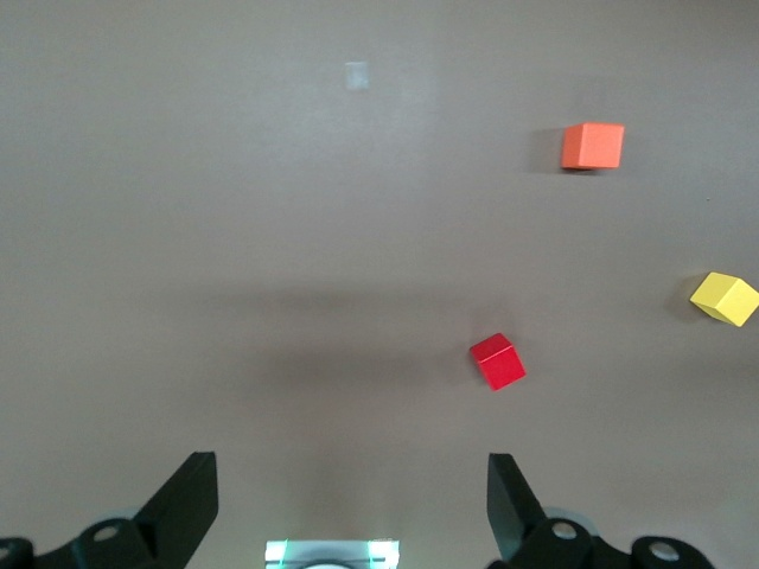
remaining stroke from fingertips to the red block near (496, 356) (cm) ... 41.2
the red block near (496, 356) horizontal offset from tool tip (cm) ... right by 15.2
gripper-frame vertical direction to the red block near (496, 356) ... down
